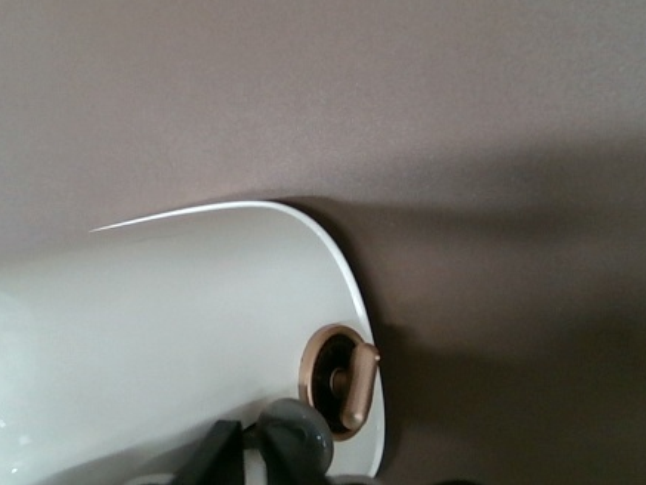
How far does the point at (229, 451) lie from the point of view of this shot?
Around 141 mm.

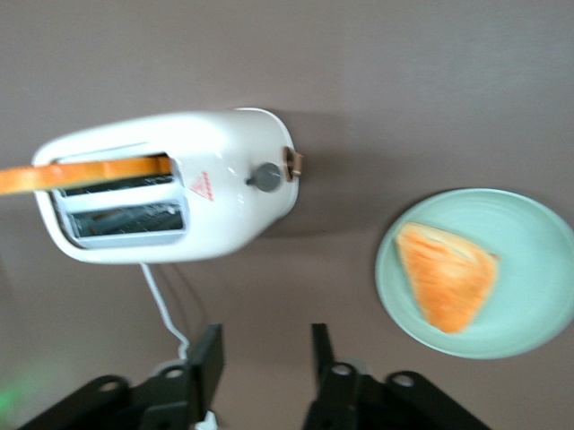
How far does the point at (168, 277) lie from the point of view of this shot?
Around 520 mm.

